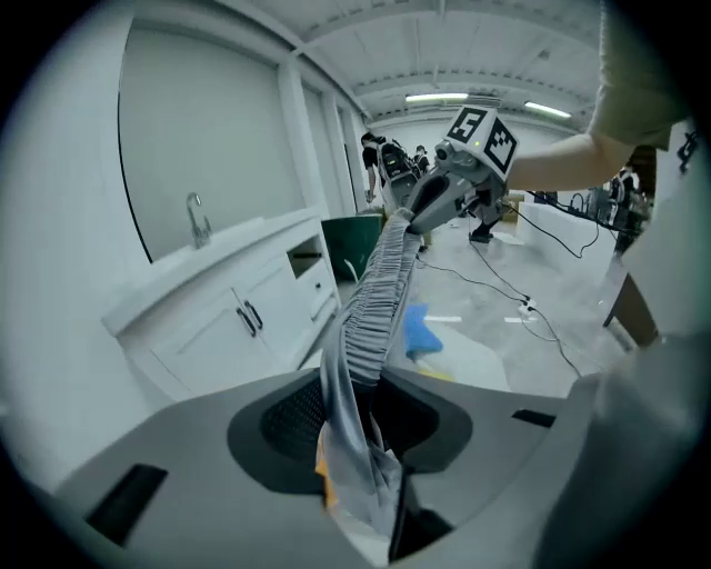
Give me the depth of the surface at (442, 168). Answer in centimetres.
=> about 20 centimetres
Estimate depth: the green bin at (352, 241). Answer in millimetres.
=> about 1449 millimetres
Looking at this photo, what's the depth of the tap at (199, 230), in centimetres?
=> about 63 centimetres
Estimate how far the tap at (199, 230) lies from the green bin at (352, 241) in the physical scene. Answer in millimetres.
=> about 1120 millimetres
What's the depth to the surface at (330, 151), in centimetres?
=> about 214 centimetres
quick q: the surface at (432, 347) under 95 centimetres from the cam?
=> yes
